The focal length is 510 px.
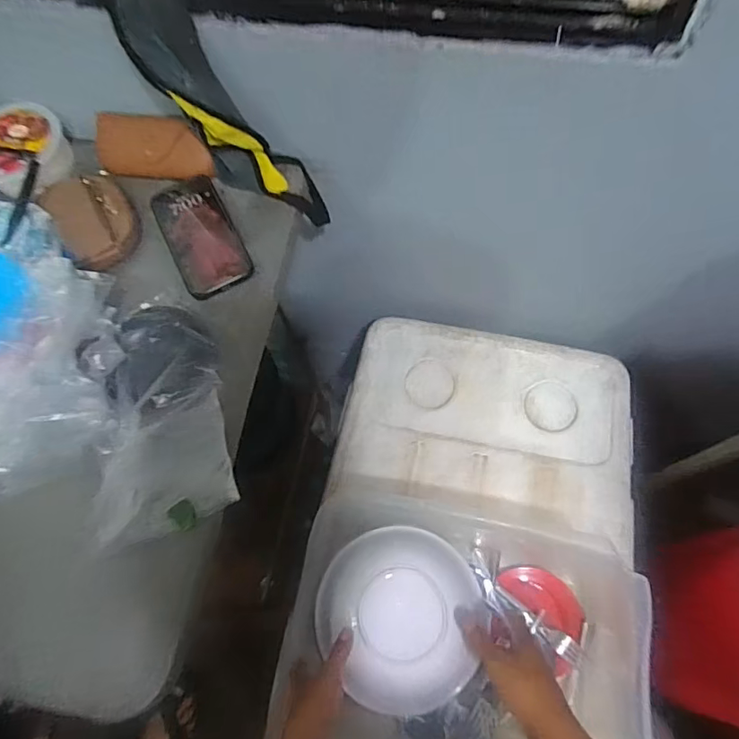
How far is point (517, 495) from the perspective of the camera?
774mm

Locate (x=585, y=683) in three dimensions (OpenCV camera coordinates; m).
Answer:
(0.275, 0.401, 0.654)

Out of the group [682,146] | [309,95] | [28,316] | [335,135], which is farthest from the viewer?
[682,146]

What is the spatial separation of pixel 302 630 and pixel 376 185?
1.915ft

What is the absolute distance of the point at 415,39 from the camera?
1.593 feet

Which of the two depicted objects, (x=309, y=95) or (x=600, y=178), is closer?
(x=309, y=95)

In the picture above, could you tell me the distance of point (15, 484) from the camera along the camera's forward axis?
0.486 metres

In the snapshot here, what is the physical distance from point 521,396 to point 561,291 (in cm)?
21.3

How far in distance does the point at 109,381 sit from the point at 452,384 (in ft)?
1.750

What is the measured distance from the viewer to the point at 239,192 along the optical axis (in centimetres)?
60.3

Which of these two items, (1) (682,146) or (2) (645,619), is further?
(1) (682,146)

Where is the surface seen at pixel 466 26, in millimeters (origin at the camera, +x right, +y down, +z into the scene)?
(90, -318, 476)

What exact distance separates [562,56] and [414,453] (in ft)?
1.815

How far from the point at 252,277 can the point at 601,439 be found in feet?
1.906

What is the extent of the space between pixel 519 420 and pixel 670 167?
43.3 cm

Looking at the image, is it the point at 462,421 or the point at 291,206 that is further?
the point at 462,421

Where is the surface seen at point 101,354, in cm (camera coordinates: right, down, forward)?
(-25.5, -1.4, 49.0)

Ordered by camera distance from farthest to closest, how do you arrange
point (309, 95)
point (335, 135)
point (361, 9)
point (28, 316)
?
point (335, 135) → point (309, 95) → point (361, 9) → point (28, 316)

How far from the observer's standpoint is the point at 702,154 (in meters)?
0.728

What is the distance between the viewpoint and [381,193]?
2.410 feet

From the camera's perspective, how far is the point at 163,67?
508 millimetres

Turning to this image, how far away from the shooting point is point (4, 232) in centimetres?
59.5

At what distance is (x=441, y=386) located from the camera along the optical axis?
2.821 feet
